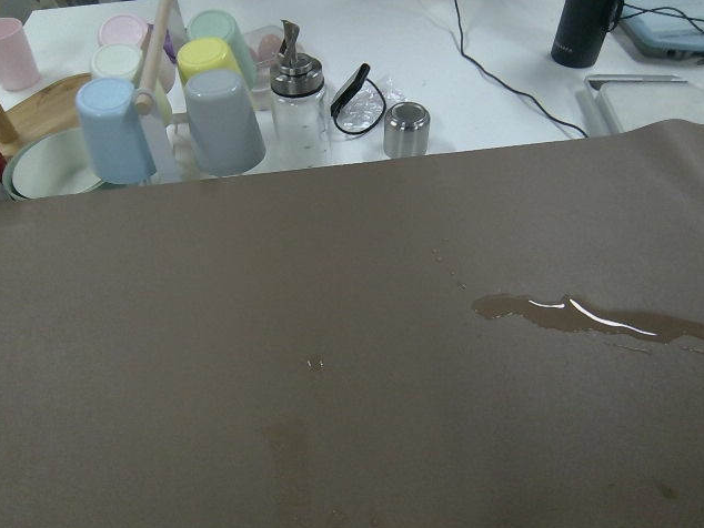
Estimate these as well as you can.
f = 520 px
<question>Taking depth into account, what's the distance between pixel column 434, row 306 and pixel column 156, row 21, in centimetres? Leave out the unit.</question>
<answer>42.1</answer>
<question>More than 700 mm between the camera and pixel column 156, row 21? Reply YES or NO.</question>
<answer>NO</answer>
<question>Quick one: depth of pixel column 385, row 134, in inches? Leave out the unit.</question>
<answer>25.7</answer>
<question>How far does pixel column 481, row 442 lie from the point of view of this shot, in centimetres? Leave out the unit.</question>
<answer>31.8</answer>
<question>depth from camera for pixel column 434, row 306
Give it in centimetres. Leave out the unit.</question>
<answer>38.5</answer>
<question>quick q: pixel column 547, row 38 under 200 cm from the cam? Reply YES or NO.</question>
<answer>YES</answer>
